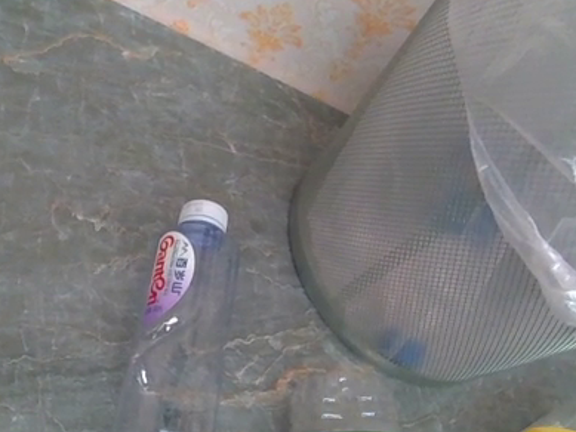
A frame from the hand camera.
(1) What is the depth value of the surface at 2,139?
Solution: 37.7 centimeters.
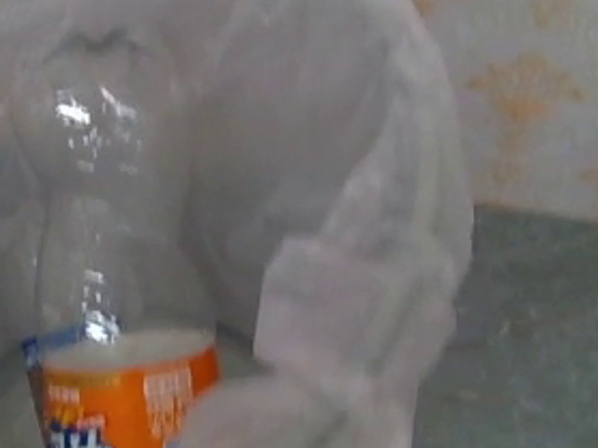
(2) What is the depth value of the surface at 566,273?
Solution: 53.3 centimeters.
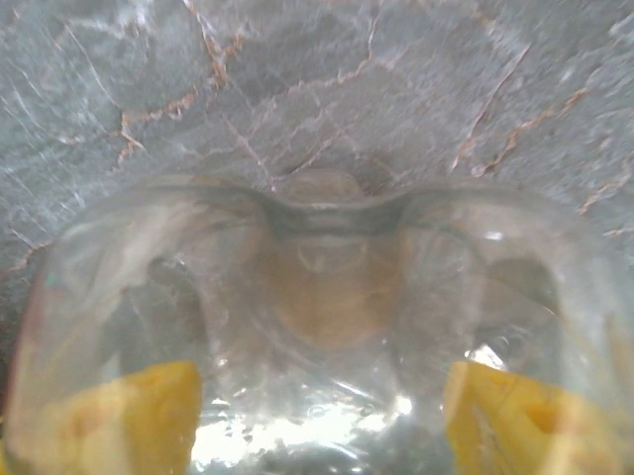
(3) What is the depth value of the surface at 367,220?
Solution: 10.3 centimeters.
